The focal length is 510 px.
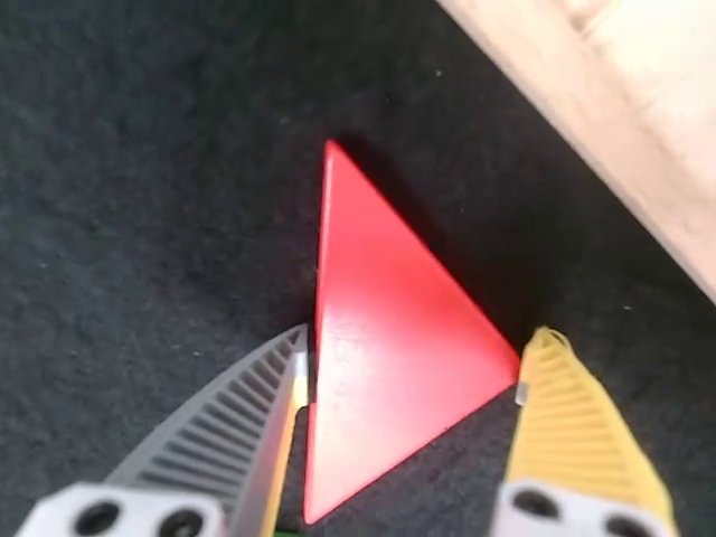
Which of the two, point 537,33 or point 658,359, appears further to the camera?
point 658,359

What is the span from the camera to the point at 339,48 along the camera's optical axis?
0.092 m

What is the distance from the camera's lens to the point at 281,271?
0.108 meters

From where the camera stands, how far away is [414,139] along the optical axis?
0.098 m

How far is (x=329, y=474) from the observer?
123mm

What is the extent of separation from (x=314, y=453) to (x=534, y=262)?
0.067m

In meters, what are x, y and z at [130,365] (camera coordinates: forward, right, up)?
(0.115, -0.048, -0.023)

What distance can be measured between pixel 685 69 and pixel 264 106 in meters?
0.074

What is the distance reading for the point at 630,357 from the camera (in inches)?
4.60

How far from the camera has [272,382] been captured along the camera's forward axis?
0.103 m

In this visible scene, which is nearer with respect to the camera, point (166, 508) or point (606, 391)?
point (166, 508)

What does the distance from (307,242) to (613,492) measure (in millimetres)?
69

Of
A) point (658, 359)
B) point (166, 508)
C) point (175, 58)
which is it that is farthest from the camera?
point (658, 359)

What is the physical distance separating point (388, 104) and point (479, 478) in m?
0.096

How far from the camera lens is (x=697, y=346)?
11.6 centimetres

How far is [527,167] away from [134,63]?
0.077 metres

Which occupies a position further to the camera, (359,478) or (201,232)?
(359,478)

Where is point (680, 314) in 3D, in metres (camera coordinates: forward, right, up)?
(0.113, 0.074, -0.012)

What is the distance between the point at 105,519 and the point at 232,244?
0.053 meters

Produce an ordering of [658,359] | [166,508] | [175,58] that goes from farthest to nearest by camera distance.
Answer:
1. [658,359]
2. [175,58]
3. [166,508]

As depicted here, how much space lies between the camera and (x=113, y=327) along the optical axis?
0.363 feet

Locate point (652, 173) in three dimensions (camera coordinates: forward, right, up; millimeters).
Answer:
(97, 58, 17)

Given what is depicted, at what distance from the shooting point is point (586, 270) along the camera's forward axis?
0.110m
